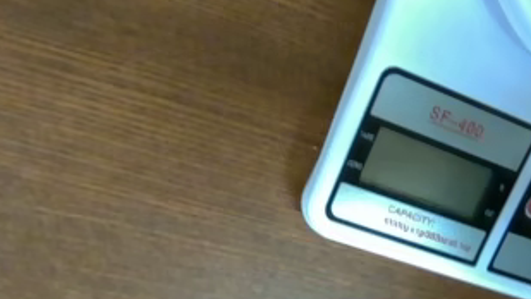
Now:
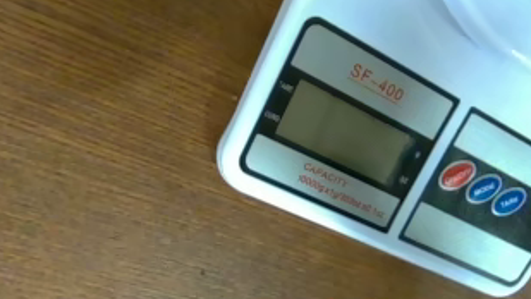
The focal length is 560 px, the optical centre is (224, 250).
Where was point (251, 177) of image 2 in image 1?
[337, 224]
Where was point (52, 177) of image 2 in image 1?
[148, 239]
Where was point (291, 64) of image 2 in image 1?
[370, 114]
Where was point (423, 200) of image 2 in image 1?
[510, 230]
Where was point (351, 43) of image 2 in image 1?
[428, 87]
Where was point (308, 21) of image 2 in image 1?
[385, 71]
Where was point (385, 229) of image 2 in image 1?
[473, 262]
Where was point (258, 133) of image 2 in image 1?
[342, 181]
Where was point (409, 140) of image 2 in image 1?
[492, 173]
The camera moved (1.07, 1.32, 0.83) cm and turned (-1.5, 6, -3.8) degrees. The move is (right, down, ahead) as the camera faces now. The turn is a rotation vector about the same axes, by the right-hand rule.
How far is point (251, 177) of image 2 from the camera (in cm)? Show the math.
Same point in image 1: (337, 224)
Lens distortion: small
Without the rotation = (337, 224) rotated by (1.5, -6, 3.8) degrees = (279, 215)
Shift in y = 215 − 177 = 38 px
Pixels from centre = 215 − 250 = -35 px
Depth = (focal length × move down − pixels from centre × move ahead) / shift = (560 × 1.32 − (-35) × 0.83) / 38 = (739.2 − (-29.05)) / 38 = 768.25 / 38 = 20.2 cm
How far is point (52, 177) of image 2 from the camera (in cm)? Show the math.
Same point in image 1: (148, 239)
Lens distortion: small
Without the rotation = (148, 239) rotated by (1.5, -6, 3.8) degrees = (89, 217)
Shift in y = 217 − 177 = 40 px
Pixels from centre = 217 − 250 = -33 px
Depth = (focal length × move down − pixels from centre × move ahead) / shift = (560 × 1.32 − (-33) × 0.83) / 40 = (739.2 − (-27.39)) / 40 = 766.59 / 40 = 19.2 cm
